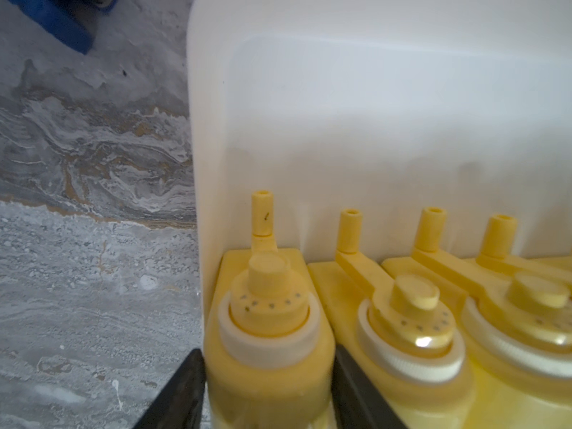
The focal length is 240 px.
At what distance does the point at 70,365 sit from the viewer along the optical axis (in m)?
0.152

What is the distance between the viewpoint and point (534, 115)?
0.143 metres

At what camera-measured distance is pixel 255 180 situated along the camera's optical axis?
0.129 m

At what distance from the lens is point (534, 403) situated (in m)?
0.084

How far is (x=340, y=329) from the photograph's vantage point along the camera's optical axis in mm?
95

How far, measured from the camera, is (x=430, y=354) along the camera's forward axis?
0.262 ft

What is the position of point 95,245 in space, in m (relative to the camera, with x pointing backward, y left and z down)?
(-0.129, 0.109, 0.016)

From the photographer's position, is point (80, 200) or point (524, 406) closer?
point (524, 406)

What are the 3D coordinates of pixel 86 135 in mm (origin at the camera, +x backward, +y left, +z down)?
(-112, 98, -36)

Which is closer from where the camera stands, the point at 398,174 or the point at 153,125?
the point at 153,125

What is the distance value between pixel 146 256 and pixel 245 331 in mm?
97

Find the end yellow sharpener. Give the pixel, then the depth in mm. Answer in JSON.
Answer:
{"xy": [271, 327], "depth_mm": 68}

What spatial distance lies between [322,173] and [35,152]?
145 mm

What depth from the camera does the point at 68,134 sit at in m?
0.110

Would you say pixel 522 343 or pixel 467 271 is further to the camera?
pixel 467 271

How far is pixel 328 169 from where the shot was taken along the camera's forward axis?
134mm

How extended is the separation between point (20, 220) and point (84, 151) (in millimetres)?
53

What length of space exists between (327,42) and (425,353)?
12.2 cm
